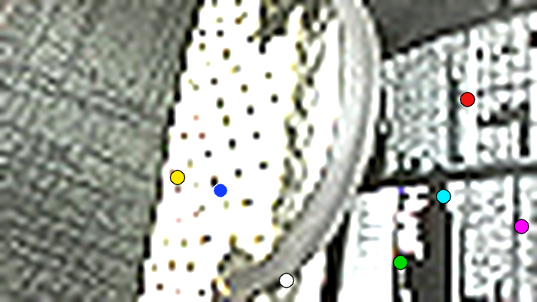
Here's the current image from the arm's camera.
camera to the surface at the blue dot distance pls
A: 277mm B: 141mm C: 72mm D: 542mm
A
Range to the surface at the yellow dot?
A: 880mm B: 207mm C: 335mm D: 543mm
C
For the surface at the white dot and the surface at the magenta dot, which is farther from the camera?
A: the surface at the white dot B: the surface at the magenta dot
B
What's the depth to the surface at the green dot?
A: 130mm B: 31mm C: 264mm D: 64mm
C
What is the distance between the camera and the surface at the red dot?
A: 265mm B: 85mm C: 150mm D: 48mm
A
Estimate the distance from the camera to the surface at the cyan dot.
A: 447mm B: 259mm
B
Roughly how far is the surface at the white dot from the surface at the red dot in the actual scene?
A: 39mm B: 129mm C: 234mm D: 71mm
B
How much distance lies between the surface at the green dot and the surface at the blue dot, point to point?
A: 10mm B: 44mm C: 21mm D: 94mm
D
